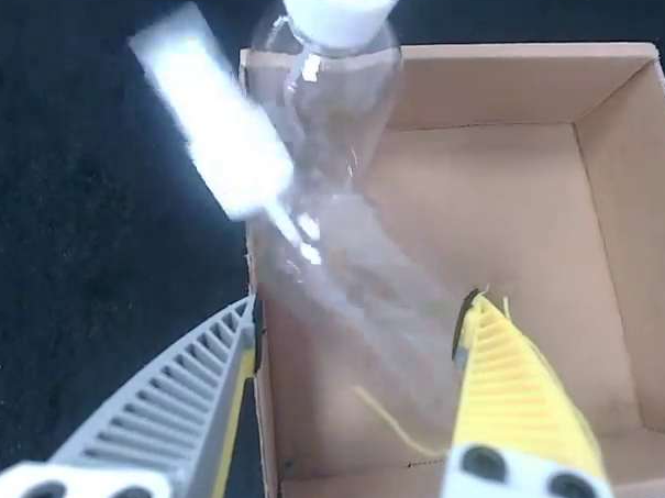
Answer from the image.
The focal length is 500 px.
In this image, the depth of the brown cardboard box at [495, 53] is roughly 17.3 centimeters.
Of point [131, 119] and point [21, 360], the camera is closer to point [21, 360].
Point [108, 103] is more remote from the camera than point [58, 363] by 2.8 centimeters.
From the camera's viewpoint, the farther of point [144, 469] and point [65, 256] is point [65, 256].
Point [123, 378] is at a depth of 18.5 centimeters.
